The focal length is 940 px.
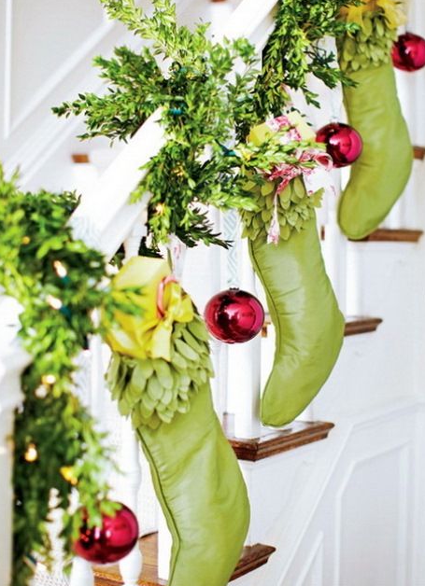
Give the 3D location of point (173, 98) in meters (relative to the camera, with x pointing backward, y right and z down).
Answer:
(-1.31, -0.06, -0.27)

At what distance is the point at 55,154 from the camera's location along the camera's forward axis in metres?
2.50

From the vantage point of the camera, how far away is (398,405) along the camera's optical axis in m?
2.45

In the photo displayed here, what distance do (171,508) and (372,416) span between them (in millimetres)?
1070

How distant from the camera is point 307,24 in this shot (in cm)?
165

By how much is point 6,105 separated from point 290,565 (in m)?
1.36

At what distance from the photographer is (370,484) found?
2315mm

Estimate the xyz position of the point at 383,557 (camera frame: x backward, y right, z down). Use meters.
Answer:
(-2.37, 0.43, 0.67)

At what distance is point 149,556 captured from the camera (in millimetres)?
1685

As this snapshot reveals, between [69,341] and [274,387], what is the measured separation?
74 centimetres

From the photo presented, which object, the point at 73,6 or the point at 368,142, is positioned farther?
the point at 73,6

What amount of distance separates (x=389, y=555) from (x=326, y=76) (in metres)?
1.32

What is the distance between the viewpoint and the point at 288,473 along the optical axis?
1897 mm

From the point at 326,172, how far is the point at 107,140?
1123mm

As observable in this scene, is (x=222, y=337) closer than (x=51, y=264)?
No

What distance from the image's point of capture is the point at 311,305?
5.50 feet

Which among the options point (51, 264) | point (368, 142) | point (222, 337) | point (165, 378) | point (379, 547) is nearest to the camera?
point (51, 264)

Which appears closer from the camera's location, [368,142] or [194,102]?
[194,102]

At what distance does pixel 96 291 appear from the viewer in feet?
3.36

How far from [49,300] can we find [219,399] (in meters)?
0.69

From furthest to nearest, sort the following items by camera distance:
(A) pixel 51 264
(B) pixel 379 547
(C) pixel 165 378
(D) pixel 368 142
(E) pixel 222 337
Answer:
1. (B) pixel 379 547
2. (D) pixel 368 142
3. (E) pixel 222 337
4. (C) pixel 165 378
5. (A) pixel 51 264

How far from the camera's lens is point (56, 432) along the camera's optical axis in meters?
1.01

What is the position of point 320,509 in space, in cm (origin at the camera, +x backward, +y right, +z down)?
(-204, 24, 47)
